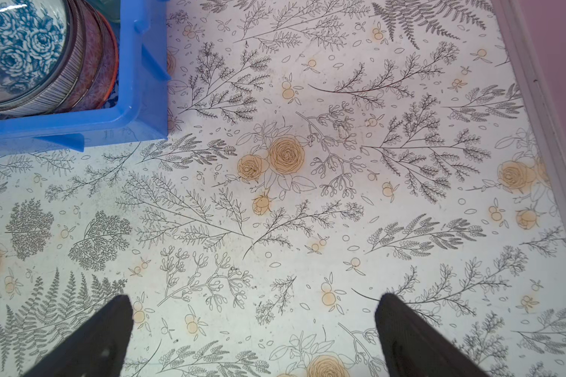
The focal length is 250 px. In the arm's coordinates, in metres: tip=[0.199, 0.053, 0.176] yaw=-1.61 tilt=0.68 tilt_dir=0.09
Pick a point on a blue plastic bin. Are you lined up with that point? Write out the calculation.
Blue plastic bin: pixel (134, 120)
Spot straight below the gripper: (269, 253)
Gap right in the image ≈ -0.107 m
Gap up in the image ≈ 0.108 m
Image right, in the arm's axes = (cos(yaw), sin(yaw)) = (cos(-1.61), sin(-1.61)) = (-0.039, -0.999)
Image up, in the arm's axes = (-sin(yaw), cos(yaw)) = (0.999, -0.039)
Move = gap right × image right + gap up × image up = -0.107 × (-0.039, -0.999) + 0.108 × (0.999, -0.039) = (0.112, 0.103) m
New position = tip + move = (0.199, 0.053) + (0.112, 0.103) = (0.311, 0.156) m
Distance to move = √(0.112² + 0.103²) = 0.152 m
Lined up (within 0.02 m)? 0.152 ≥ 0.02, so no
